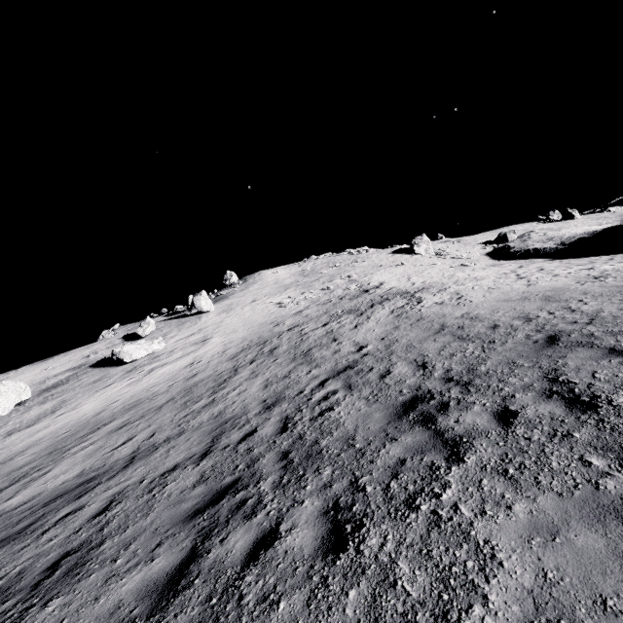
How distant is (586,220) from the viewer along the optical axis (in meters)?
61.0

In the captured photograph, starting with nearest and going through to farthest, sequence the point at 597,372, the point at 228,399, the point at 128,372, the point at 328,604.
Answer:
the point at 328,604 → the point at 597,372 → the point at 228,399 → the point at 128,372

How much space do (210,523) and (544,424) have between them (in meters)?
5.27

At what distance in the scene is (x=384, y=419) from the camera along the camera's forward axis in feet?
21.1

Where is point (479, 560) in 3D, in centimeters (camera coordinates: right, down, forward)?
(156, 231, 289)

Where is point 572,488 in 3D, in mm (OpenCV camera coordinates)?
(2794, 1889, 3330)

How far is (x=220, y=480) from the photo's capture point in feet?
20.6

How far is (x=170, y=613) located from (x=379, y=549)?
2.43 m

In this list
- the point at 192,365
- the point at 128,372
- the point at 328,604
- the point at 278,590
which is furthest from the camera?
the point at 128,372

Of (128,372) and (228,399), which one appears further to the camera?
(128,372)

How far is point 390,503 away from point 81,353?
35.7 m

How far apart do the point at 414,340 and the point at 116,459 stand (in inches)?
419

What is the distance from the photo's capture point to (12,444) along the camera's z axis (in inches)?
587

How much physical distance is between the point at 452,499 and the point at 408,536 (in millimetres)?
726

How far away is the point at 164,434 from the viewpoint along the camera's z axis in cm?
1047

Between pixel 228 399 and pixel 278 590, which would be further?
pixel 228 399

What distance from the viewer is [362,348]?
1251cm

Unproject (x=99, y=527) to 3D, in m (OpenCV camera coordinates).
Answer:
(-4.12, 4.19, 6.05)

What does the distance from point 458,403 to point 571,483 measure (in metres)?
2.64

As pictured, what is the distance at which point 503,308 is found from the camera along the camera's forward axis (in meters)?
12.0

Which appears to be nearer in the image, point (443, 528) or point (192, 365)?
point (443, 528)

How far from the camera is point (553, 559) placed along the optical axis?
8.83 ft

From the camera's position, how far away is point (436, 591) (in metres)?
2.74
